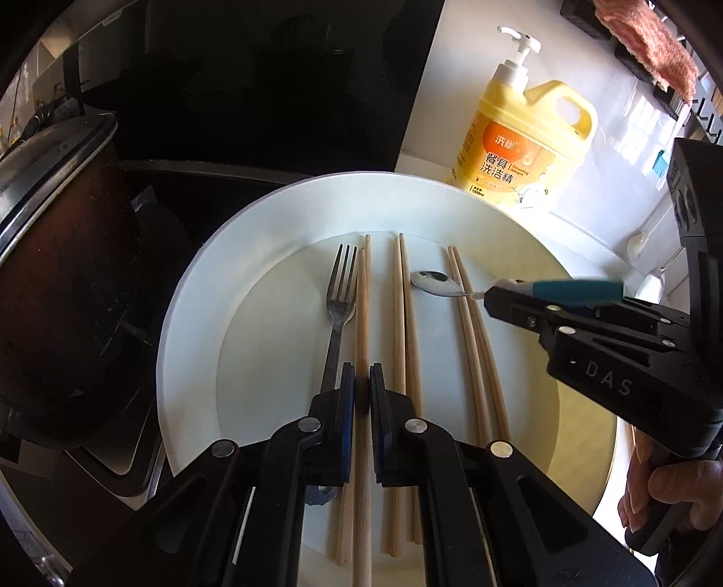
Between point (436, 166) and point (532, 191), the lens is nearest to point (532, 191).
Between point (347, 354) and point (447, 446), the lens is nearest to point (447, 446).
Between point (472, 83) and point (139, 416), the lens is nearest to point (139, 416).
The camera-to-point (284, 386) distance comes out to 15.4 centimeters.
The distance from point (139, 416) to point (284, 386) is 11.1 centimeters.
